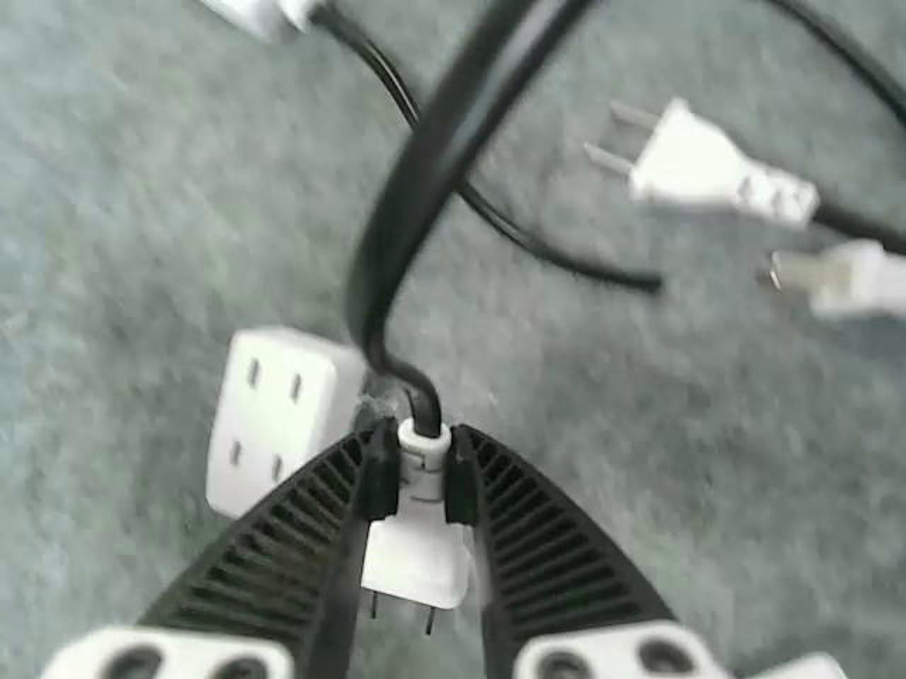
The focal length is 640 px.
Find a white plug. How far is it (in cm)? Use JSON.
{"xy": [854, 279], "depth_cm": 15.2}
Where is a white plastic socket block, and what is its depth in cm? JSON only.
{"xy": [290, 388], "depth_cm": 16.7}
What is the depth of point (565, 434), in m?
0.179
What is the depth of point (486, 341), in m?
0.189
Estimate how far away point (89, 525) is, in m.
0.212
